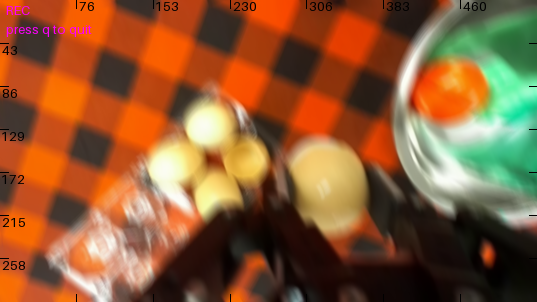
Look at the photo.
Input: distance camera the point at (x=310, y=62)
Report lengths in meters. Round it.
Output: 0.30 m
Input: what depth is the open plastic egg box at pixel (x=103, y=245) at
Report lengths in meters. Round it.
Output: 0.35 m
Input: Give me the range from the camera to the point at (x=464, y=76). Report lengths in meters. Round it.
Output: 0.26 m
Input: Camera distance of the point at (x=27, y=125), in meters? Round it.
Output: 0.32 m
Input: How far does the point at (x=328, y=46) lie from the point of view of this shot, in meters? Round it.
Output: 0.30 m
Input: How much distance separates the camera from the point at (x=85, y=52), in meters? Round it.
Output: 0.30 m
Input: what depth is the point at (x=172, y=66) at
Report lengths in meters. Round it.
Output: 0.31 m
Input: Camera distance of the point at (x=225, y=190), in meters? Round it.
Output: 0.27 m
